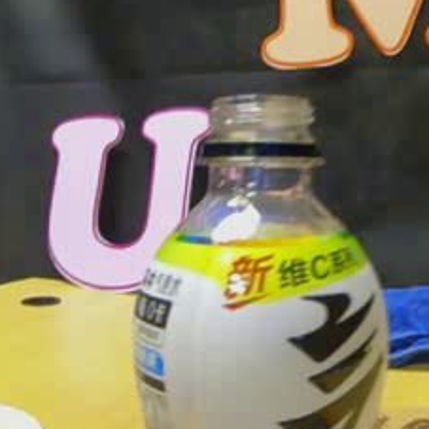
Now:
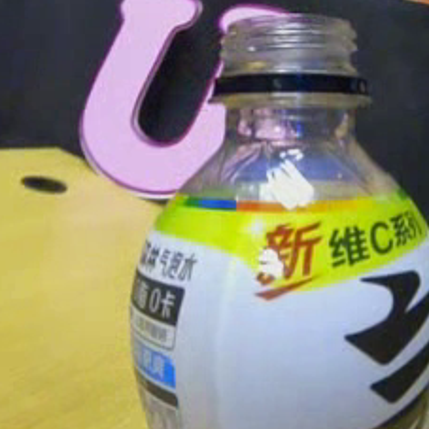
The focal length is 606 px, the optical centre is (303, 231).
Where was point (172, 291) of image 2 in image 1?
moved
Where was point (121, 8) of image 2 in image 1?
[53, 141]
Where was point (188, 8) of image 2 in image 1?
[111, 127]
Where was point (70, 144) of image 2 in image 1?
[46, 268]
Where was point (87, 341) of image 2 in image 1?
[135, 375]
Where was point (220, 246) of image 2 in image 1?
moved
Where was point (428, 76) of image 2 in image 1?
[318, 123]
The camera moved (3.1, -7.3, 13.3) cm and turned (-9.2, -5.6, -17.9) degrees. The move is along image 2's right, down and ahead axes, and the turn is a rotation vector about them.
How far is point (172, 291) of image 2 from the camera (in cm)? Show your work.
Same point in image 1: it moved, so can't triangulate
Depth ≈ 9.2 cm
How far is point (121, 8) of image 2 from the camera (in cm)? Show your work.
Same point in image 1: (53, 141)
Lens distortion: too large to triangulate
Depth ≈ 73.1 cm
